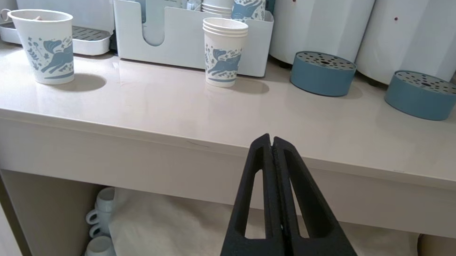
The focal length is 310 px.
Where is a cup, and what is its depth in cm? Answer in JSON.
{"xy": [43, 25], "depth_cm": 39.4}
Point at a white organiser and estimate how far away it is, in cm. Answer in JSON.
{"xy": [179, 52], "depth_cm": 56.5}
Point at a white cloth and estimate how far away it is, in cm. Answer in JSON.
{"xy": [168, 228], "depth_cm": 67.8}
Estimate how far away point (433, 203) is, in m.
0.405
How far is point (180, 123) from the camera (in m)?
0.403
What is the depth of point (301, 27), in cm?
61.4
